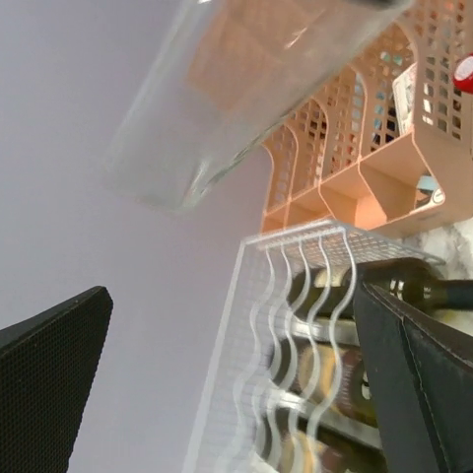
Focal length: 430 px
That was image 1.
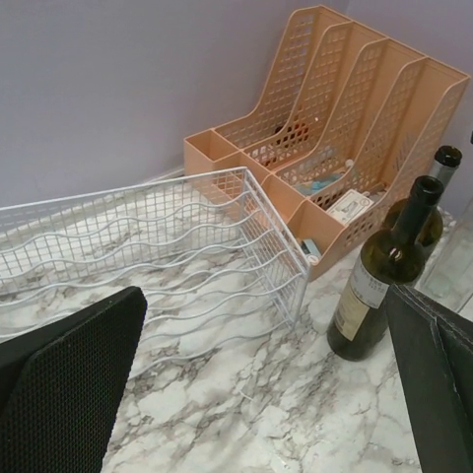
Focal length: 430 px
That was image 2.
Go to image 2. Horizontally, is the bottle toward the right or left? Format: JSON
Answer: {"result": "right"}
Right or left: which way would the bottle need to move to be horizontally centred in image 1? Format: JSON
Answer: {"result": "left"}
